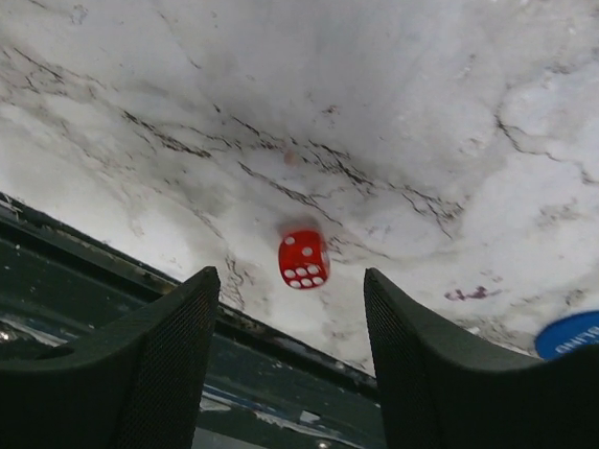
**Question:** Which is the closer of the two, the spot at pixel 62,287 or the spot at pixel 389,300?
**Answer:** spot at pixel 389,300

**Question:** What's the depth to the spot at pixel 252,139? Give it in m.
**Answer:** 0.139

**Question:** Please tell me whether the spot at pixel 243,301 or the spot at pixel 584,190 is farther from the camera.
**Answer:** spot at pixel 243,301

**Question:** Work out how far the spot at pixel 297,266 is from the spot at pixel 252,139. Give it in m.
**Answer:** 0.052

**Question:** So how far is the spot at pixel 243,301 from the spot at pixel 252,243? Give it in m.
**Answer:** 0.044

